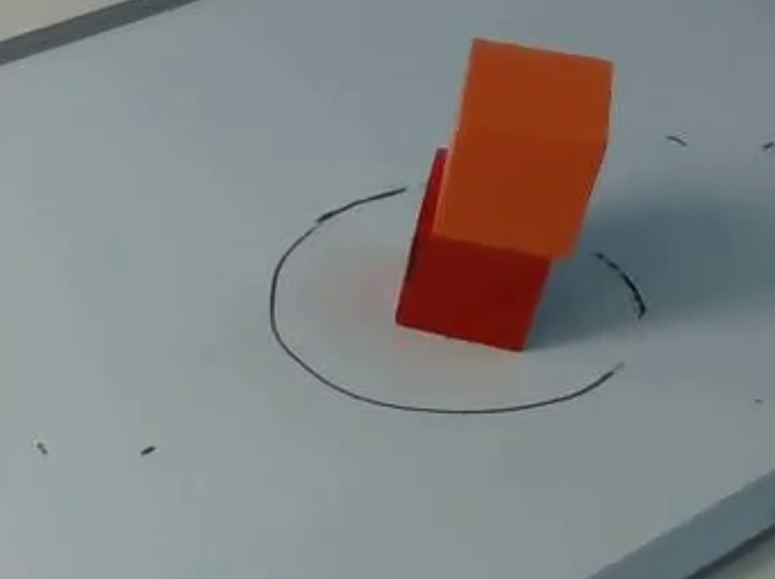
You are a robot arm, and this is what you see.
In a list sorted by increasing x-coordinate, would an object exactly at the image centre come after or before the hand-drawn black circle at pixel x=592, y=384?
before
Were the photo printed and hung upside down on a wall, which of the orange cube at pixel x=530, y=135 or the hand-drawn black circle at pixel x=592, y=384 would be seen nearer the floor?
the orange cube
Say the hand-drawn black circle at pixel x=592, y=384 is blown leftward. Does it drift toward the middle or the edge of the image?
the middle
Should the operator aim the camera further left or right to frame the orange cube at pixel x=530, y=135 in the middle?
right
